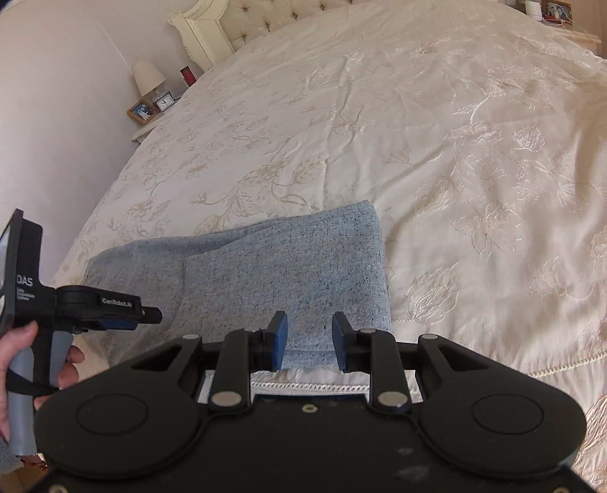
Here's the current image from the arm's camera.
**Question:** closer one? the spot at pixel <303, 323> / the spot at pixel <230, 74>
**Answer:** The spot at pixel <303, 323> is closer to the camera.

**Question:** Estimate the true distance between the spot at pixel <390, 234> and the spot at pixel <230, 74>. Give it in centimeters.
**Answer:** Approximately 123.4 centimetres.

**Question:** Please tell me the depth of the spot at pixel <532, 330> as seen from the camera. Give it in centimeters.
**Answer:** Estimated at 20.4 centimetres.

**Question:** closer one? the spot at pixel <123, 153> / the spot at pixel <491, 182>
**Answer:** The closer one is the spot at pixel <491, 182>.

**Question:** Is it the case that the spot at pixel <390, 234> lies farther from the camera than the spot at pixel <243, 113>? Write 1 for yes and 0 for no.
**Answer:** 0

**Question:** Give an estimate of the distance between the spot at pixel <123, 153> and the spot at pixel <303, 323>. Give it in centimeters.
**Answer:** Around 190.1 centimetres, point to point.

